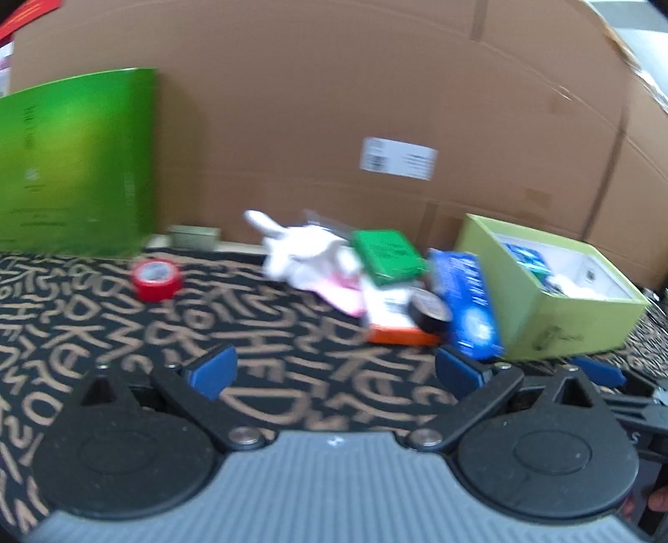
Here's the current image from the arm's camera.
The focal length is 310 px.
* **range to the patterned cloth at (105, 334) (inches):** 8.1
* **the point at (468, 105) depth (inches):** 12.2
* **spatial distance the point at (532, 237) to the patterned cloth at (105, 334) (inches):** 20.3
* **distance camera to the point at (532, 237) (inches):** 14.8
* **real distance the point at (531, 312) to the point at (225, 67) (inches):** 15.5
